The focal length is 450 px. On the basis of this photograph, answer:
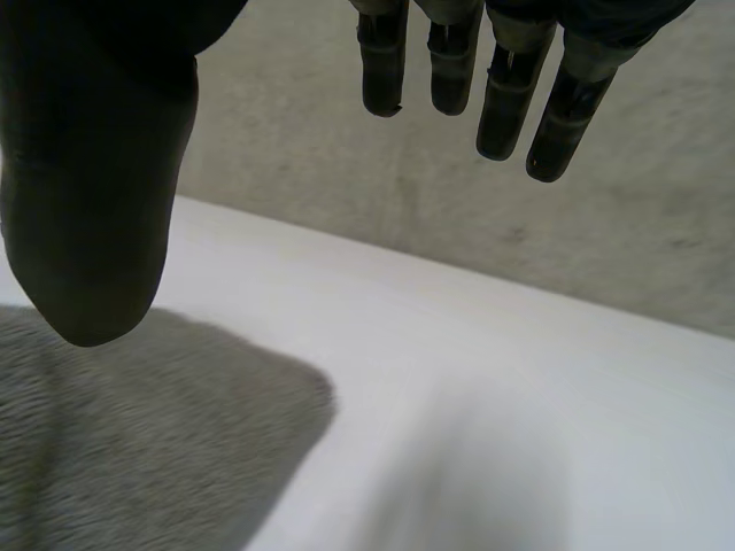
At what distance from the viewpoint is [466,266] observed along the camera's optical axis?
0.716 metres

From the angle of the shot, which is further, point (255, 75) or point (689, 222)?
point (255, 75)

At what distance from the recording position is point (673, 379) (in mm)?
453

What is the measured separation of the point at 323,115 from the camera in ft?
2.506

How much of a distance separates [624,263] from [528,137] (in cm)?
21.9

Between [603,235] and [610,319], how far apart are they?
0.386 ft

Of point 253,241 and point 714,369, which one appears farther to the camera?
point 253,241

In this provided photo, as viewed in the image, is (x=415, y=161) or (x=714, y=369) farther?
(x=415, y=161)

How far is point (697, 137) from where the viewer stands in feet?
1.805

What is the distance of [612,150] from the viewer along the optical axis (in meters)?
0.594

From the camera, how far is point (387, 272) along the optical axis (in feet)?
2.145

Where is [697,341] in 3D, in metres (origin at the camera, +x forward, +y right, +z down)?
(0.560, 0.418, 0.087)

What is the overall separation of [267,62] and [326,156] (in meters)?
0.197

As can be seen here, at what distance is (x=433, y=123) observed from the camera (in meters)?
0.687

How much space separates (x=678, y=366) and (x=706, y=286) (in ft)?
0.553

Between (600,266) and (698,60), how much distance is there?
10.74 inches

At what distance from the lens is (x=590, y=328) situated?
55.6 cm

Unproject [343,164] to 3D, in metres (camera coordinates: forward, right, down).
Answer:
(0.770, -0.033, -0.182)

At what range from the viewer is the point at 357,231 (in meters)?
0.788

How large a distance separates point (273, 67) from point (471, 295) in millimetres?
520

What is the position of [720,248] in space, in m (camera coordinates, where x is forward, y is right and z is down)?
(0.567, 0.452, -0.029)
